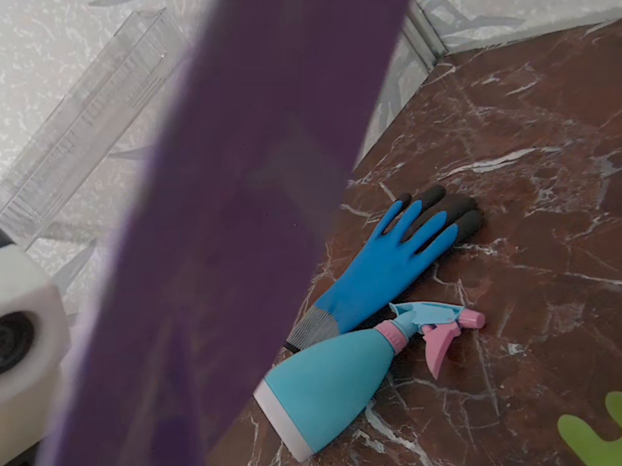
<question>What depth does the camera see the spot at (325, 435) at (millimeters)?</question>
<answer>420mm</answer>
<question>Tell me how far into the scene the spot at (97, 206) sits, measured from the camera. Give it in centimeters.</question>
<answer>62.2cm</answer>
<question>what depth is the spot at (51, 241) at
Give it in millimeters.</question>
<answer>598mm</answer>
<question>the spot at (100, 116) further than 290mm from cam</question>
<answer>yes</answer>
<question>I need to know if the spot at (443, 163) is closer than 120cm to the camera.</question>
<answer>yes</answer>
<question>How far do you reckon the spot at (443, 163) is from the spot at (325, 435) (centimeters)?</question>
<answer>35.6cm</answer>
